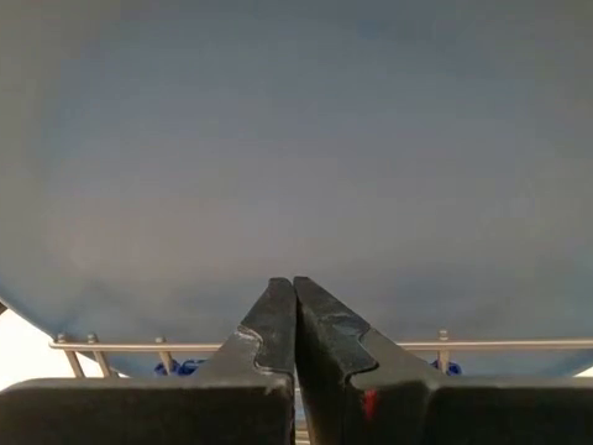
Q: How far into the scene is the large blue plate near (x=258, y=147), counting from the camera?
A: 12.4 cm
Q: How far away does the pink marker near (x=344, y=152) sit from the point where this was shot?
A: The camera can't see the pink marker from here.
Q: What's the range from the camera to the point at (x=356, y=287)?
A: 14.9 cm
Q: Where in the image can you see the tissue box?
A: This image doesn't seem to have a tissue box in it.
